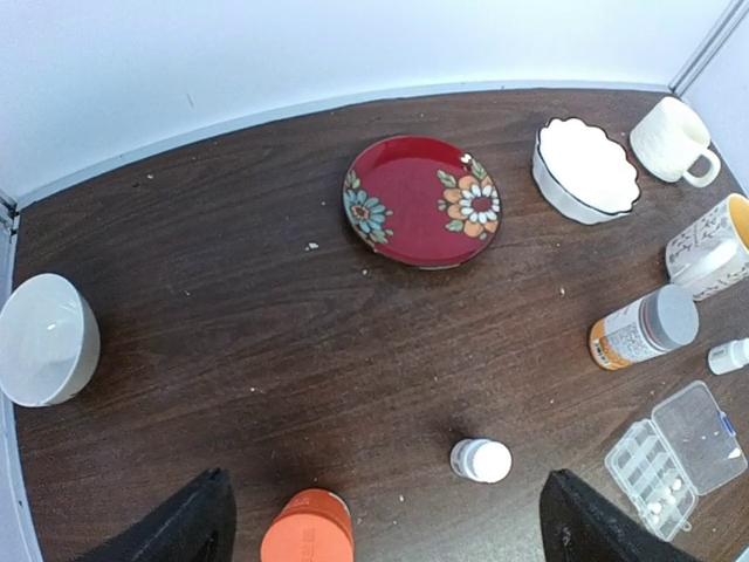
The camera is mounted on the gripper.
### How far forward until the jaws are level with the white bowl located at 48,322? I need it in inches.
Approximately 6.7 in.

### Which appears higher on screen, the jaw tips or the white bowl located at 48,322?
The white bowl located at 48,322 is higher in the picture.

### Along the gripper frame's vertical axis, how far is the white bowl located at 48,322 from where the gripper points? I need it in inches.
Shift 2.0 in down.

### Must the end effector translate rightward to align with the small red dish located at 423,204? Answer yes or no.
yes

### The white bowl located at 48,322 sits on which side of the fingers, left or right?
Left!

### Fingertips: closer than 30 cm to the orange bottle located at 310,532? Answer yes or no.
yes

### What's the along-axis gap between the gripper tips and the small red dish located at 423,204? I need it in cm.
Around 32.3 cm forward.

